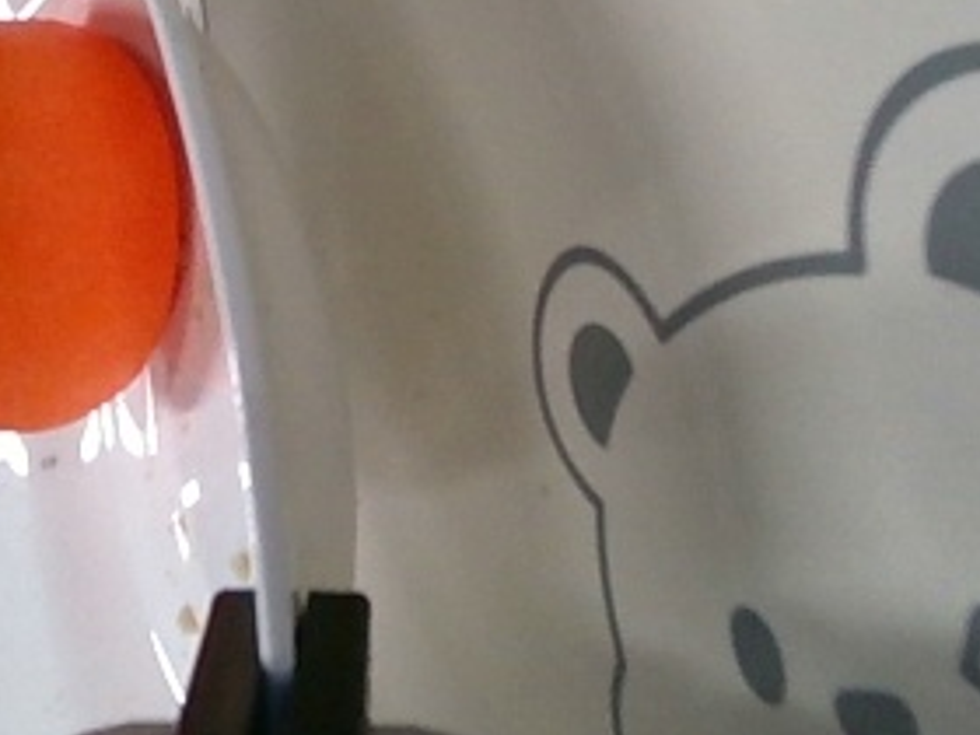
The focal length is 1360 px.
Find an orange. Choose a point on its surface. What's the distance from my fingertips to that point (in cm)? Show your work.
Where the fingertips would meet: pixel (297, 677), depth: about 16.4 cm
Orange: pixel (8, 162), depth: about 21.5 cm
Forward = object depth - fingertip depth = 21.5 - 16.4 = 5.1 cm
Right of the fingertips: about -4.9 cm
Down from the fingertips: about -6.3 cm
Distance = sqrt(forward^2 + right^2 + down^2) = sqrt(5.1^2 + (-4.9)^2 + (-6.3)^2) = 9.5 cm
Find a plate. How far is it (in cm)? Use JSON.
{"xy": [92, 530], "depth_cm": 29.0}
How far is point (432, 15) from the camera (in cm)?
19.6
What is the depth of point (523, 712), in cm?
20.5
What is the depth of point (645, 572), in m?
0.167
